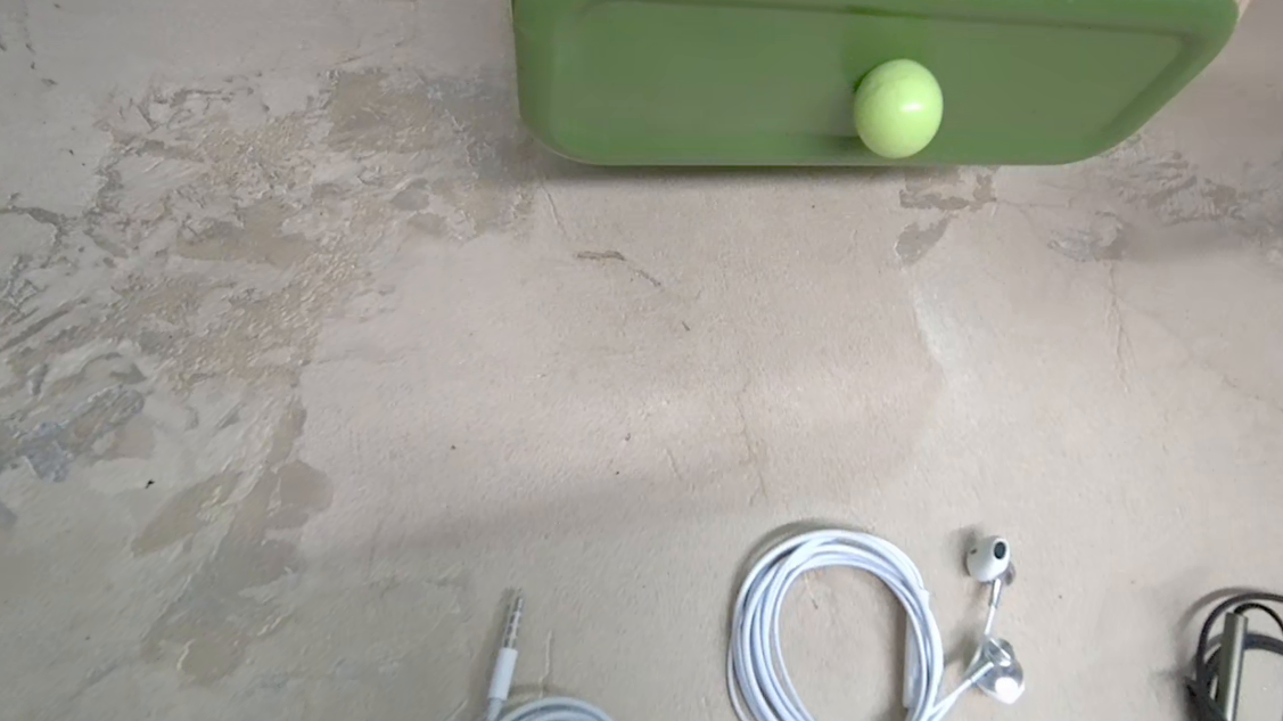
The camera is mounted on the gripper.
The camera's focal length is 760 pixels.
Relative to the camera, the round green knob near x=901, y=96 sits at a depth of 20cm.
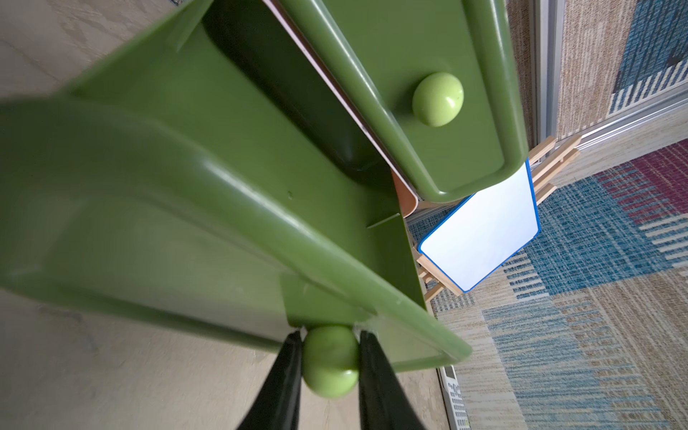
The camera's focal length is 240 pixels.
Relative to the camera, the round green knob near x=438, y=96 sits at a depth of 11cm.
